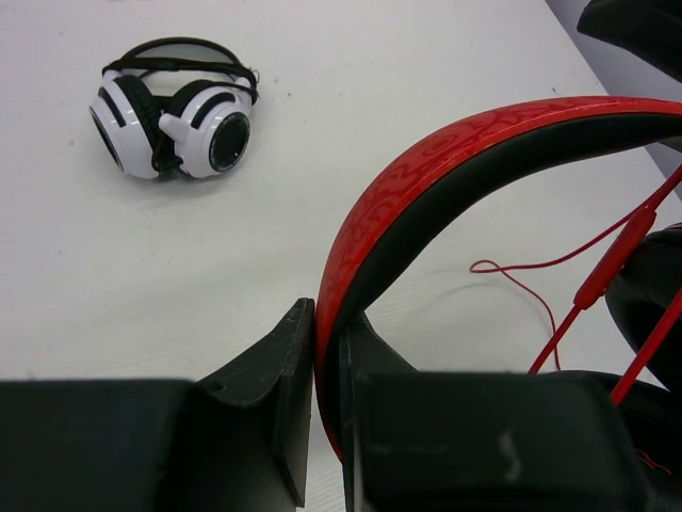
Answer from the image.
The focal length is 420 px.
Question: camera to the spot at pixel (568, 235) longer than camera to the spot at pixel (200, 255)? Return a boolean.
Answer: True

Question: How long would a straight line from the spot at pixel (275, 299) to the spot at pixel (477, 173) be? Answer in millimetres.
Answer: Just about 354 mm.

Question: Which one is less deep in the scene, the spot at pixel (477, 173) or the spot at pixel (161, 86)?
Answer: The nearer one is the spot at pixel (477, 173).

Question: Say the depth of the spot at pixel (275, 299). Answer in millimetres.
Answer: It's about 431 mm away.

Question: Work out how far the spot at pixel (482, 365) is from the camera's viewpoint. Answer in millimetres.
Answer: Looks like 449 mm.

